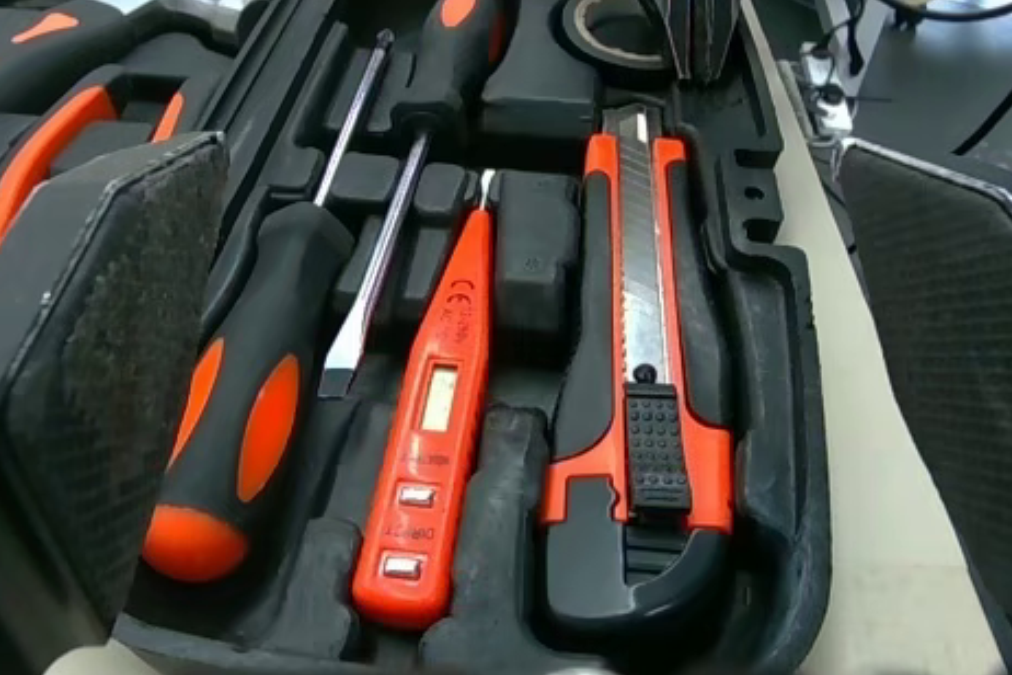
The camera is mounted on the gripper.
What width must the gripper clear to close on the orange screwdriver located at [412, 524]?
Answer: Approximately 0.017 meters
Say how far the thin metal shaft located at [364, 97] is from the orange screwdriver located at [412, 524].
Answer: Approximately 0.140 meters
